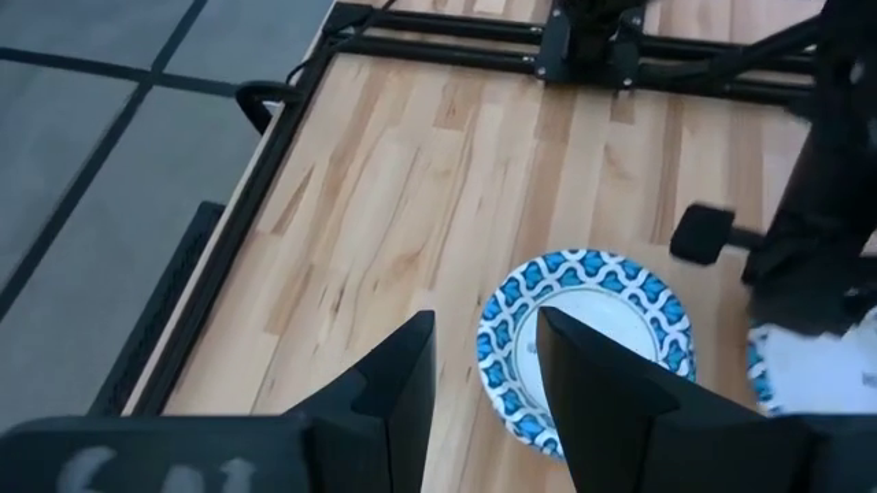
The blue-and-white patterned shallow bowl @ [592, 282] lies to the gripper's right.
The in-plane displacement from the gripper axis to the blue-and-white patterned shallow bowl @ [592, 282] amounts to 0.136 m to the right and 0.123 m down.
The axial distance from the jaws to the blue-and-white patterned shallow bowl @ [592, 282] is 0.305 m.
